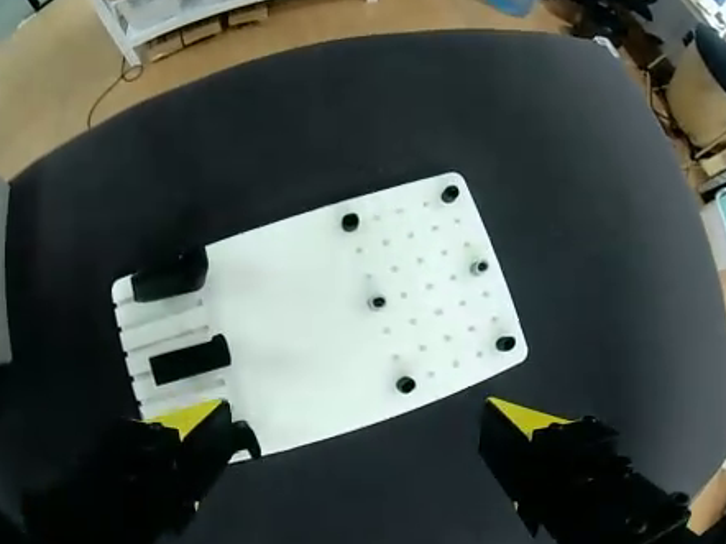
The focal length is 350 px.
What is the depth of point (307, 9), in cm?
120.5
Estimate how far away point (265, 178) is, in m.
0.256
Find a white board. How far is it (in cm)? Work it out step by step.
Location: (321, 359)
Edges: (282, 222), (351, 429)
Size in pixels = sqrt((351 - 282)**2 + (429 - 222)**2) = 218 px
Real size ~ 15.5 cm
Depth = focal length * real size / size in pixels = 350 * 15.5 / 218 = 24.9 cm
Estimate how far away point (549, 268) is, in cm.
26.3
